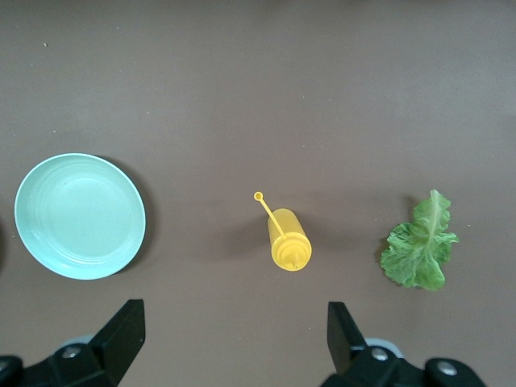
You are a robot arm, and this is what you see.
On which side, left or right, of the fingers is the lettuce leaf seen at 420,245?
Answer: Right
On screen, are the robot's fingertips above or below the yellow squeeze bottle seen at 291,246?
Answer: Below
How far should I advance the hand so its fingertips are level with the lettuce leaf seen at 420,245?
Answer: Roughly 32.2 cm
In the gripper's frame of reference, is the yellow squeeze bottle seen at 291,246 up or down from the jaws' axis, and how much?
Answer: 2.1 cm down
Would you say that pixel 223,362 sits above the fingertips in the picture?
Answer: No
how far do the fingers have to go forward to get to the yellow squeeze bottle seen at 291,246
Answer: Roughly 19.0 cm
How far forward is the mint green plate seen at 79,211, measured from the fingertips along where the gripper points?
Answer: Roughly 33.4 cm
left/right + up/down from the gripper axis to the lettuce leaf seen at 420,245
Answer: 26.9 cm to the right; 5.9 cm down
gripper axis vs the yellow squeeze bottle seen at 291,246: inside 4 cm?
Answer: No
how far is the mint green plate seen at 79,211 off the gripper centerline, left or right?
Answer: 27.4 cm to the left
